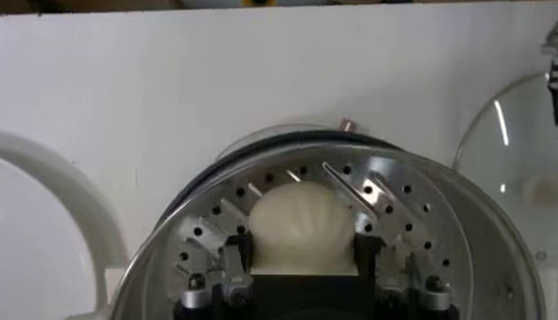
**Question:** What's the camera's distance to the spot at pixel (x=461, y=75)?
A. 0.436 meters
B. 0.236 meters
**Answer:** A

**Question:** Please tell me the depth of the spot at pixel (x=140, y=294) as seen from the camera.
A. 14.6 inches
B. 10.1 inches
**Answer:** B

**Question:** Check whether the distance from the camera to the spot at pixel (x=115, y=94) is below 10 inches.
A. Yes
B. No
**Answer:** B

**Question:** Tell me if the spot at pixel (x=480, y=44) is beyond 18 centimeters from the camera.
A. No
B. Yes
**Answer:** B

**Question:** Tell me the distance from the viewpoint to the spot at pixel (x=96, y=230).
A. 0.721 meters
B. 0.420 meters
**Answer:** B

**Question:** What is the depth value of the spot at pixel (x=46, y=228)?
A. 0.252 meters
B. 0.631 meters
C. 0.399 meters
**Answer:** C

